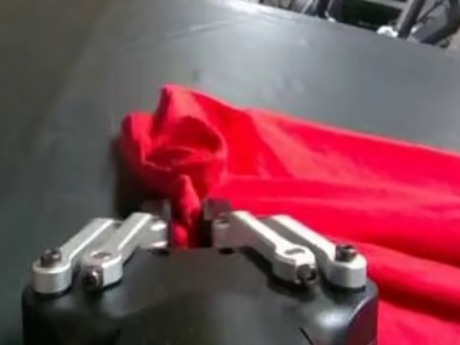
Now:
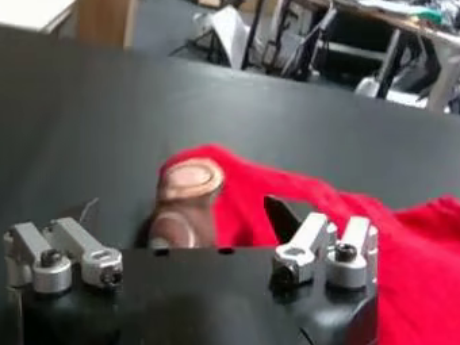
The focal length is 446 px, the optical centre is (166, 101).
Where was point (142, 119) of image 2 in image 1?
[169, 47]
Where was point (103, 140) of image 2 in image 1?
[131, 63]
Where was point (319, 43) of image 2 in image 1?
out of view
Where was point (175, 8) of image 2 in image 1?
out of view
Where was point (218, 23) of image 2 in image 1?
out of view
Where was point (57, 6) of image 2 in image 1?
out of view
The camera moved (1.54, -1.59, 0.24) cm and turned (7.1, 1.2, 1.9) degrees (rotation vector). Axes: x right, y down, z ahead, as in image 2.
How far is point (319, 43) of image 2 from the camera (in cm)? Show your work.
Same point in image 1: out of view, so can't triangulate
Depth by eye ~ 406.0 cm
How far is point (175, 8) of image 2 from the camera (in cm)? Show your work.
Same point in image 1: out of view, so can't triangulate
Depth by eye ~ 559.1 cm
